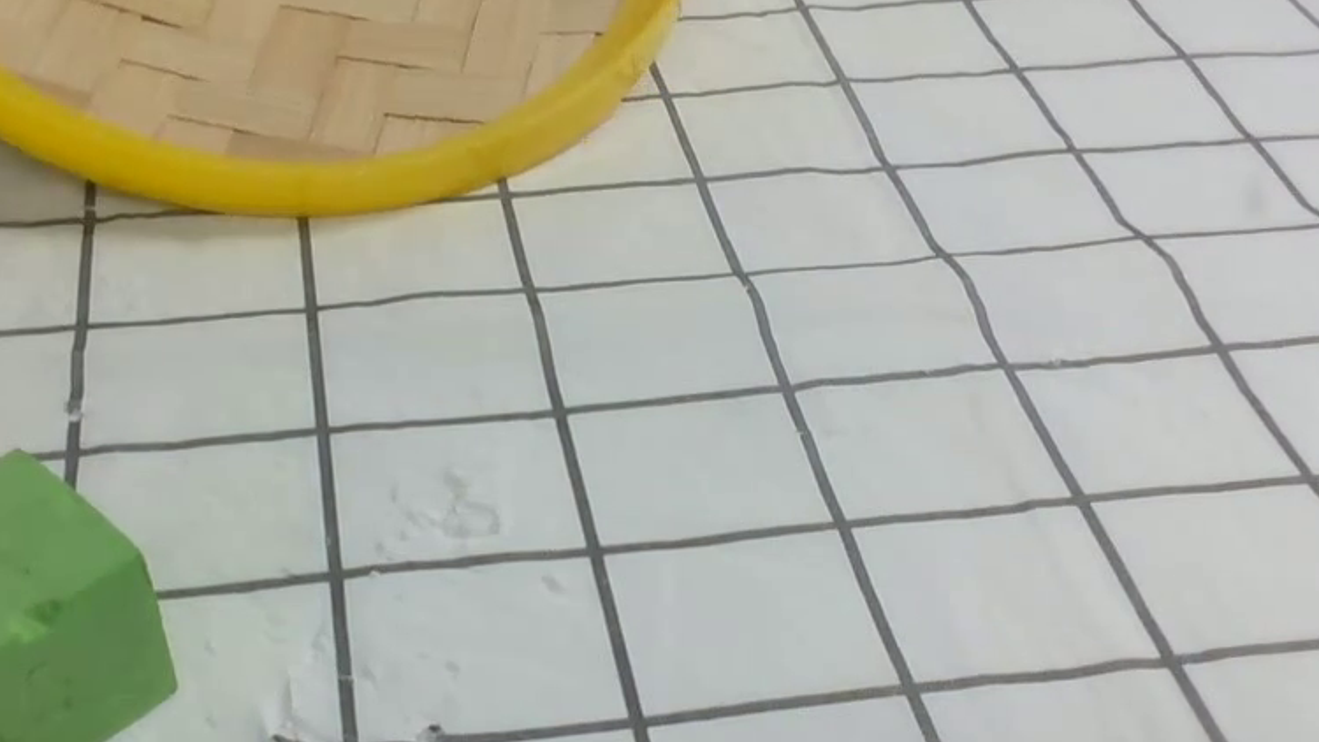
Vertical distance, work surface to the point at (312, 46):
1.8 cm
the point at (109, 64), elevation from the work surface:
2.1 cm
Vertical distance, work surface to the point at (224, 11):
2.4 cm
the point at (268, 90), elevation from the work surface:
1.7 cm
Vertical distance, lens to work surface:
21.2 cm
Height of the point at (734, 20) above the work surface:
0.0 cm
